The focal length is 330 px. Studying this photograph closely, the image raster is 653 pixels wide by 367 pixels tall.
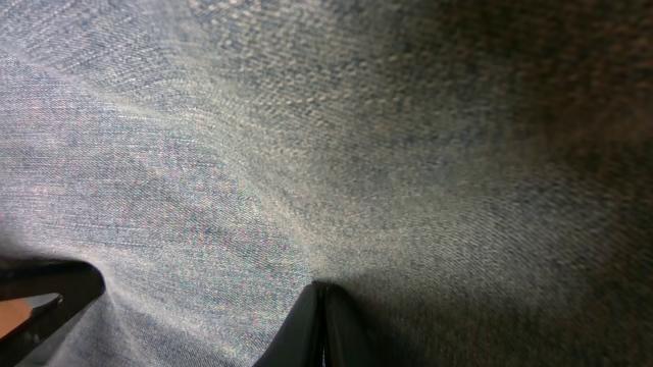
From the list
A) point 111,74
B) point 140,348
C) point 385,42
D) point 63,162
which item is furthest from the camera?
point 140,348

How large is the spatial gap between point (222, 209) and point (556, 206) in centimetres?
7.8

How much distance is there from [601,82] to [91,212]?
0.145m

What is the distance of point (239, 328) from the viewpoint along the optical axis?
107mm

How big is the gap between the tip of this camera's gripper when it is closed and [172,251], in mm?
51

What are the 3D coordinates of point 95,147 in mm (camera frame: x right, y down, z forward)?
(-73, -11, 106)

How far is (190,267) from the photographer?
0.106 meters

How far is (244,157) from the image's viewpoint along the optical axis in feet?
0.270

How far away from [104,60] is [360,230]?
8.2 cm

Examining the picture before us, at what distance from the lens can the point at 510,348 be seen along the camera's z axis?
0.076 metres

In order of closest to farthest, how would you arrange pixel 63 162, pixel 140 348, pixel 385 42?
pixel 385 42 < pixel 63 162 < pixel 140 348

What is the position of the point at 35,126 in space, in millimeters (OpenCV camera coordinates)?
(-99, -19, 113)

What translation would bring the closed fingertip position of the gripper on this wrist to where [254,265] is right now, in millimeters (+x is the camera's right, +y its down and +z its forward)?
(-20, -11, 0)

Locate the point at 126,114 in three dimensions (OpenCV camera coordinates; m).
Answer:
(-0.058, -0.020, 0.097)

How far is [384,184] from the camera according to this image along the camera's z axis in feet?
0.233

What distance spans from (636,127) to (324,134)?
54 mm

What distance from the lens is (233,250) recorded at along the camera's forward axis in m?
0.096

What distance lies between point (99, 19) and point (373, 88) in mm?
74

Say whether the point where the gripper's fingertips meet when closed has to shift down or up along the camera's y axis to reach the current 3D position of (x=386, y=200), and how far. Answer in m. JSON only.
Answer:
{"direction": "up", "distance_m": 0.031}

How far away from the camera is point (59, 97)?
0.104 m

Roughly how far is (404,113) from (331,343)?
0.151 ft

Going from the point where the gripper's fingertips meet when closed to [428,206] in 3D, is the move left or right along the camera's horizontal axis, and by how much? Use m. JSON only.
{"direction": "right", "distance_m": 0.022}

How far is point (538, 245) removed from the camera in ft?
0.210

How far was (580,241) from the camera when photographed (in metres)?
0.061

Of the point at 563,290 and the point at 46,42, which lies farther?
the point at 46,42

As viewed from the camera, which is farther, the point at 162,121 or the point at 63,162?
the point at 63,162

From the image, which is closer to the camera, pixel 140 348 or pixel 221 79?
pixel 221 79
